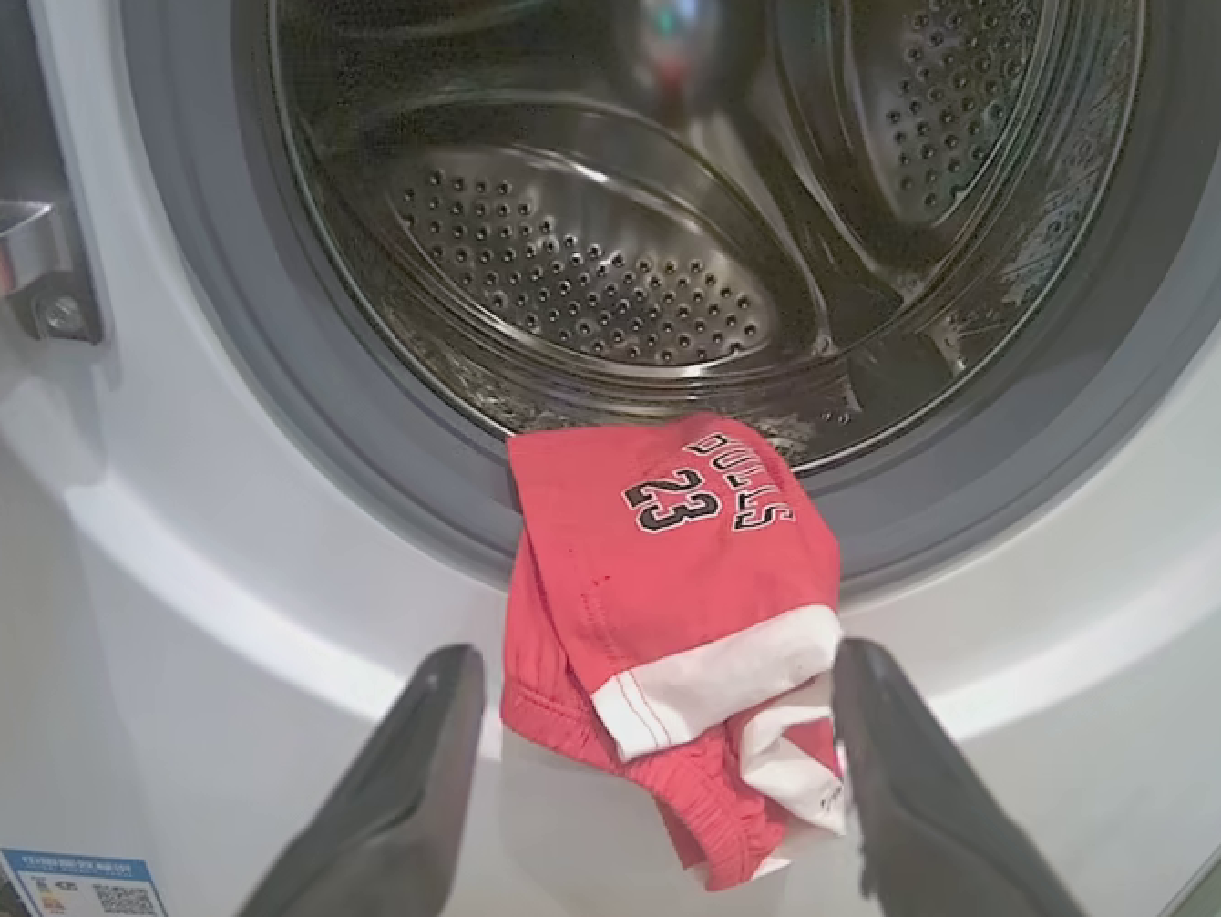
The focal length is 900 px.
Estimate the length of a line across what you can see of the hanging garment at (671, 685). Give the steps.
Actual size ≈ 17.3 cm
Opposite edges: (666, 424), (675, 849)
Apparent size = √((675 - 666)² + (849 - 424)²) = 425 px
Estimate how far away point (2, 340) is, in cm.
26.8
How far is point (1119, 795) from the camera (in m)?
0.421
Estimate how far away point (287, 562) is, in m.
0.339
